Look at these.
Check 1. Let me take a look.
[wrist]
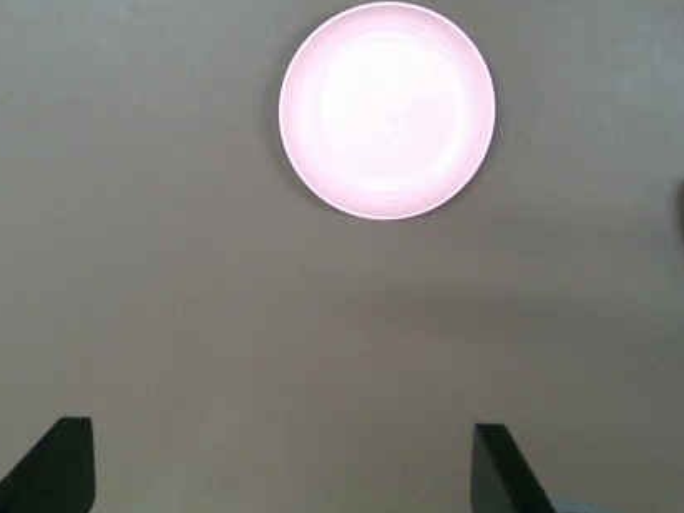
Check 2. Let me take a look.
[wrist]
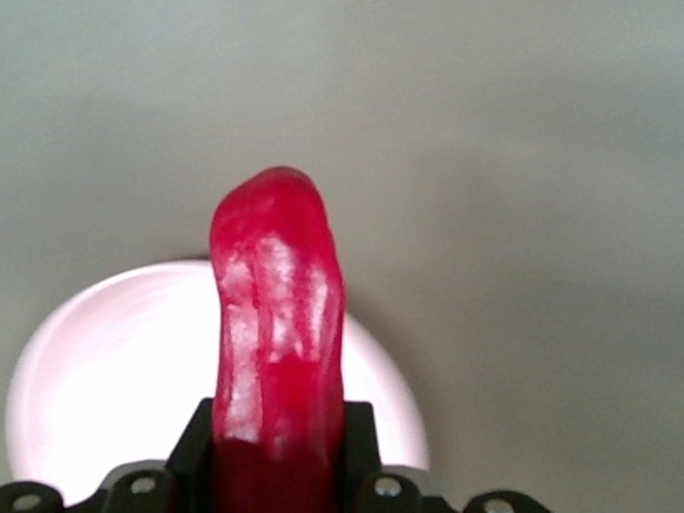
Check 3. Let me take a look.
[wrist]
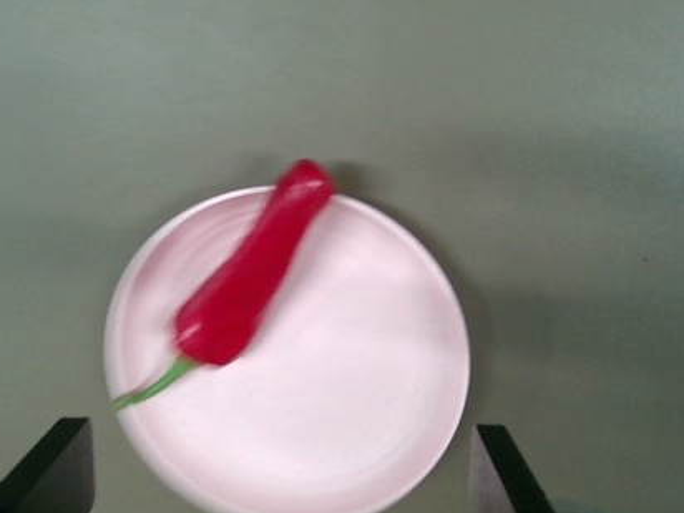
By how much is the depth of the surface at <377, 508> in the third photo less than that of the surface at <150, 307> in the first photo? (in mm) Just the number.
283
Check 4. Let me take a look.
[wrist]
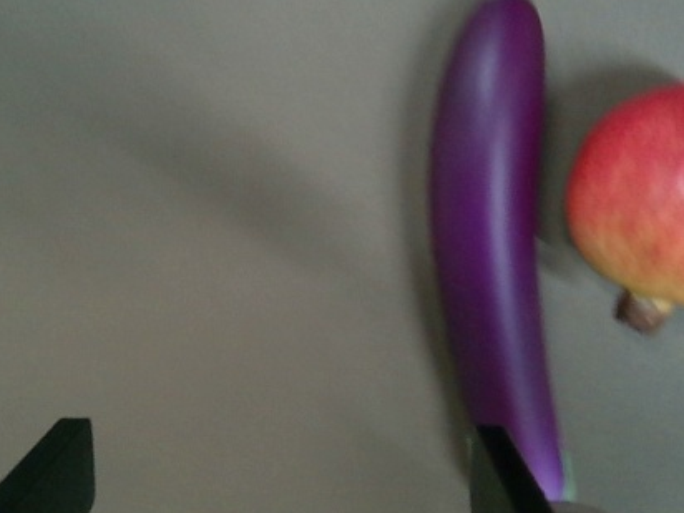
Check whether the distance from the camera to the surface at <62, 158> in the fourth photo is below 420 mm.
Yes.
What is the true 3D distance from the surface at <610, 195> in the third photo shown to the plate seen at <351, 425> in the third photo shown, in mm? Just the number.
192
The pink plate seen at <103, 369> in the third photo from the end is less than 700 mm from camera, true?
Yes.
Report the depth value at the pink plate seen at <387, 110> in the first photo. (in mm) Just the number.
602
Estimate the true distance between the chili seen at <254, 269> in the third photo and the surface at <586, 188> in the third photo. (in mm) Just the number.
181
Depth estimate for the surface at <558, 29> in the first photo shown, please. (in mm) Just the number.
594
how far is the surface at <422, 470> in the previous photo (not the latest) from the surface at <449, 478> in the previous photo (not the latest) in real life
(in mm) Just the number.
33
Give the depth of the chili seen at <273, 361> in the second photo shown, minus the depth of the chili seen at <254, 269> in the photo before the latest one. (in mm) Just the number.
-196
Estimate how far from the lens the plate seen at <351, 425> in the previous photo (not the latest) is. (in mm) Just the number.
377
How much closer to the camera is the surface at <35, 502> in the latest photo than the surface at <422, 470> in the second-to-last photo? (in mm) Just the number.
244
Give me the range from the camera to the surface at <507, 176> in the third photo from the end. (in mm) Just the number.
283
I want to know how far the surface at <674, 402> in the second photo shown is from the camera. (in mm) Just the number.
305
